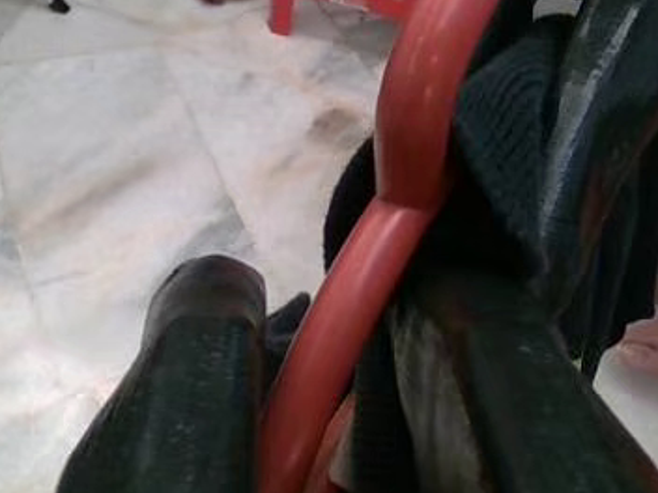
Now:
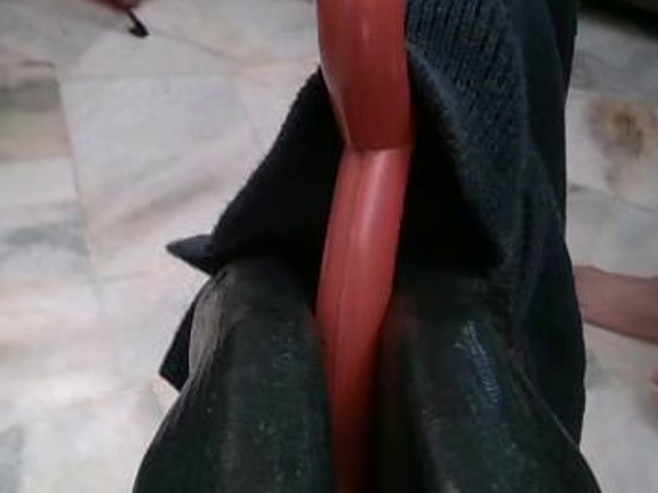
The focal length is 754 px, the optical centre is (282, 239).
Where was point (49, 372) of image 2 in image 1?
out of view
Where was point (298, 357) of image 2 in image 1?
on the gripper
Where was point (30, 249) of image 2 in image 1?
out of view
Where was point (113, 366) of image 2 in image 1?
[52, 378]
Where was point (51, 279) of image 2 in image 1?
out of view
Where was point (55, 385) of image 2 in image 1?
out of view
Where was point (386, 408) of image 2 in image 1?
on the gripper
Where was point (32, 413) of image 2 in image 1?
out of view
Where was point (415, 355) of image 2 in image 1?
on the gripper
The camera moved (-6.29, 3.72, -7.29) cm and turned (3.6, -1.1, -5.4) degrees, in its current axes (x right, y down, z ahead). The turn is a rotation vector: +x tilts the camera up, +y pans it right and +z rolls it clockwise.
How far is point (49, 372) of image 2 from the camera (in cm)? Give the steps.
Same point in image 1: out of view, so can't triangulate
Estimated depth ~ 102.7 cm
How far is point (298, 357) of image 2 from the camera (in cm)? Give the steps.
Same point in image 1: it moves with the camera, so can't triangulate
Estimated depth ~ 6.6 cm
